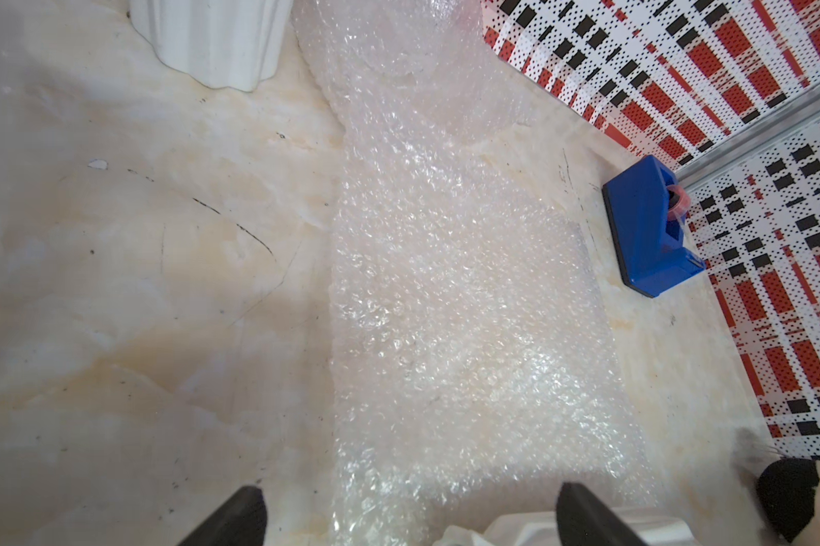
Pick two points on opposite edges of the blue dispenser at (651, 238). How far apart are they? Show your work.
Actual span ≈ 15.6 cm
Edges: (628, 168), (669, 288)
Apparent span = √((669 − 628)² + (288 − 168)²) = 127 px
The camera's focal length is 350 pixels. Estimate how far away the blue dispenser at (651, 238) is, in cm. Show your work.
Distance from the camera = focal length × actual span ÷ apparent span = 350 × 15.6 ÷ 127 = 43.0 cm
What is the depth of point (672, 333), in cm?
44.6
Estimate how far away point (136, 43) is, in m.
0.196
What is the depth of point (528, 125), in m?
0.428
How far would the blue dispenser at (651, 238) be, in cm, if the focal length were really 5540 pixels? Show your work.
Distance from the camera = focal length × actual span ÷ apparent span = 5540 × 15.6 ÷ 127 = 680.5 cm
